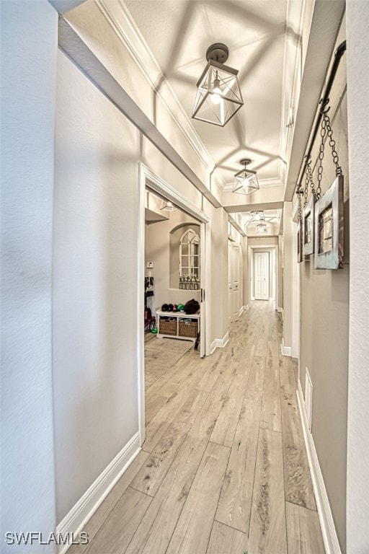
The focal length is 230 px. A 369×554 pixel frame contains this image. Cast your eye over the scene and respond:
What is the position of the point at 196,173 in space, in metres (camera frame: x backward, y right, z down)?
(-2.57, 0.14, -1.18)

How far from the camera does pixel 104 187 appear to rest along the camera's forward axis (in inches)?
51.3

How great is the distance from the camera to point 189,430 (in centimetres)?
188

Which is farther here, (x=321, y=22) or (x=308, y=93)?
(x=308, y=93)

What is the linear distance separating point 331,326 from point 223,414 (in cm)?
146

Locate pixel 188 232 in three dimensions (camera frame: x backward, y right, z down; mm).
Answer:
(-5105, 90, -1004)

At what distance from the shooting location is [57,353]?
1025 mm

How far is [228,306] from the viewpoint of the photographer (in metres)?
4.59

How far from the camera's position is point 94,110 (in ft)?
4.03

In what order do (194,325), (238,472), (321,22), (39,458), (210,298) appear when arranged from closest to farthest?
(39,458), (321,22), (238,472), (210,298), (194,325)

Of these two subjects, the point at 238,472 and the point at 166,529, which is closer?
the point at 166,529

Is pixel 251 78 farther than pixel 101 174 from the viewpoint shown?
Yes

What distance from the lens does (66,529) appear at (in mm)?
1078

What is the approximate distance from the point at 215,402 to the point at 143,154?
2360 mm

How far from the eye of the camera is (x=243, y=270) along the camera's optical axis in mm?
7250

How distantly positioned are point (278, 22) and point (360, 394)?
192 cm

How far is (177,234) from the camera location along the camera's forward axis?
5211mm

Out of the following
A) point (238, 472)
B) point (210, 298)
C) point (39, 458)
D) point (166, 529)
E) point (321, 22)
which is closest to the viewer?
point (39, 458)

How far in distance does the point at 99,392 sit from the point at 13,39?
1.51 meters

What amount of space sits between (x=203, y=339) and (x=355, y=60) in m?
3.31

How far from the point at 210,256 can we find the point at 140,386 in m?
2.32

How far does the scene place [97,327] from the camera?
1267 millimetres

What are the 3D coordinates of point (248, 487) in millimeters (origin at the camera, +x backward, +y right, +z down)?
(-1373, 388, 1284)
